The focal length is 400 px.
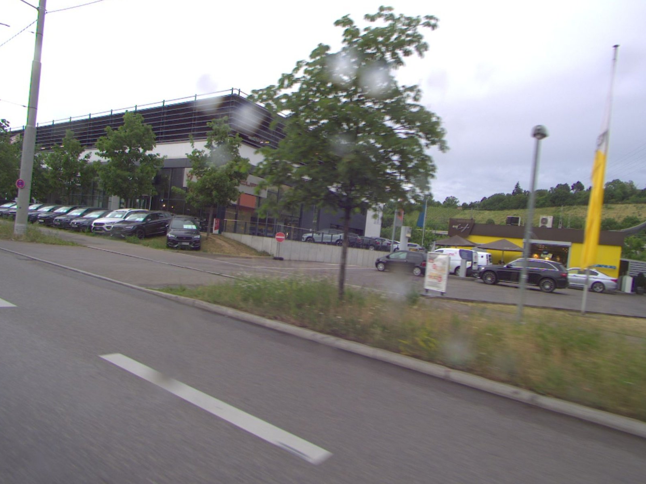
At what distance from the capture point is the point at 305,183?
8079 millimetres

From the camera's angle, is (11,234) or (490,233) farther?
(490,233)

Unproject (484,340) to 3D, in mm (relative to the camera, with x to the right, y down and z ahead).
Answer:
(2644, 1559, 6465)

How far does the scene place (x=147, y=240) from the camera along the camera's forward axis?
943 inches

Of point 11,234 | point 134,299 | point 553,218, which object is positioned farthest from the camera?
point 553,218

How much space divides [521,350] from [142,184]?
3192cm

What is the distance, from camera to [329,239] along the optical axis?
111ft

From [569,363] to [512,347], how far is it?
94 cm

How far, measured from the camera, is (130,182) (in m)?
30.5

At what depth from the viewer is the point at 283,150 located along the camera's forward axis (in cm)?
794

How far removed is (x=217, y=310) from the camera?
8.32m

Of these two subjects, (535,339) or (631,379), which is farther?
(535,339)

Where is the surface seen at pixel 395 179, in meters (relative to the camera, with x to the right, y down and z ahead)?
(1.61, -1.34, 8.92)

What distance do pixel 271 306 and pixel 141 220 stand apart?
63.7 ft

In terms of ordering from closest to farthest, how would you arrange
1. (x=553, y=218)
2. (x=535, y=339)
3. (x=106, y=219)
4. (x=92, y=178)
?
(x=535, y=339)
(x=106, y=219)
(x=553, y=218)
(x=92, y=178)

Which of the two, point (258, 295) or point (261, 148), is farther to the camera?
point (258, 295)

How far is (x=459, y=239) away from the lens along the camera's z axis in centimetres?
3135

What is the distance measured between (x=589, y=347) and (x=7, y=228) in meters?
24.0

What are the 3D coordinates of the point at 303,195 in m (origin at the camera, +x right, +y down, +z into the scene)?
(-0.45, -1.04, 9.24)

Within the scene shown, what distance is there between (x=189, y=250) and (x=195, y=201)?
477 cm

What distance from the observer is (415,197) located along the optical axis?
30.8ft

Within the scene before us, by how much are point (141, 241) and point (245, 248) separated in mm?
6111

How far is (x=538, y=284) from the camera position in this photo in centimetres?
2089
